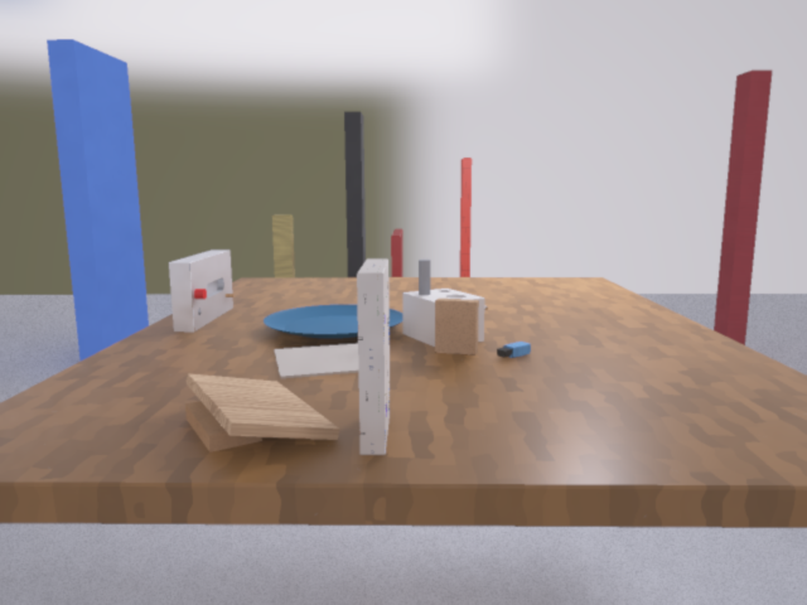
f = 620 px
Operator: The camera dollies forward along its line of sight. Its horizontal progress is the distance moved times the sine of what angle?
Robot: 79°
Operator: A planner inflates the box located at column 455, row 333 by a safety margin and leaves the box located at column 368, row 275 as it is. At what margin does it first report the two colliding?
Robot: 20 centimetres
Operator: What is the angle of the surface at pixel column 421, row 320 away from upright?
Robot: 0°
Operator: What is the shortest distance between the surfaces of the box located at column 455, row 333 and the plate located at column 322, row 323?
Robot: 8 centimetres
